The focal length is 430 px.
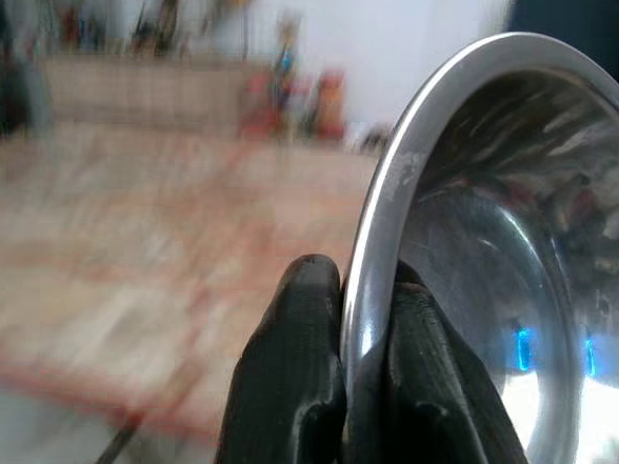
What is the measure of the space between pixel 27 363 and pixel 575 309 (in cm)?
38.9

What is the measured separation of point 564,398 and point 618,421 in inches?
0.73

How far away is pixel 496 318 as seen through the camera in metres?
0.15

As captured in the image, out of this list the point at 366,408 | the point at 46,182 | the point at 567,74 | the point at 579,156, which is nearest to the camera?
the point at 366,408

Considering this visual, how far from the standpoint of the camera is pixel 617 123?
0.13m

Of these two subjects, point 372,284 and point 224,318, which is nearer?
point 372,284

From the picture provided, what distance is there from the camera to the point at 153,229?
0.59 m

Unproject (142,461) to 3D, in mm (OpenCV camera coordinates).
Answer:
(-312, 429, 782)

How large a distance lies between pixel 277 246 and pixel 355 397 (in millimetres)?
505

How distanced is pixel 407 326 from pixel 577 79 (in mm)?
97

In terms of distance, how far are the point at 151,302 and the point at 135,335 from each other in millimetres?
51

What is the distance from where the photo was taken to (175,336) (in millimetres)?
385

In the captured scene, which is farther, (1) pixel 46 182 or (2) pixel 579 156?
(1) pixel 46 182

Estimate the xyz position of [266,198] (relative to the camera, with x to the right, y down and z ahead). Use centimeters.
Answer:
(-7.9, -6.0, 78.1)

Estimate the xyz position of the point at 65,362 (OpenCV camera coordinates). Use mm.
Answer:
(-202, 108, 349)

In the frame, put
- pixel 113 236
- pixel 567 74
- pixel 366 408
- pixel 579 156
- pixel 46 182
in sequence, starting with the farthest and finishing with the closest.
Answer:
pixel 46 182 > pixel 113 236 > pixel 579 156 > pixel 567 74 > pixel 366 408

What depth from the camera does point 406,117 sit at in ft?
0.26

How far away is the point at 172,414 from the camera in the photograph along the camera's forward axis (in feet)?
1.01

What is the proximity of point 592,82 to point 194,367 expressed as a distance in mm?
328

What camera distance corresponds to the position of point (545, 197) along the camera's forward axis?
5.96 inches

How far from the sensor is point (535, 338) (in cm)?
15.8

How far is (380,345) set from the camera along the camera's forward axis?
6.6 cm

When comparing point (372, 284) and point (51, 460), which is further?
point (51, 460)
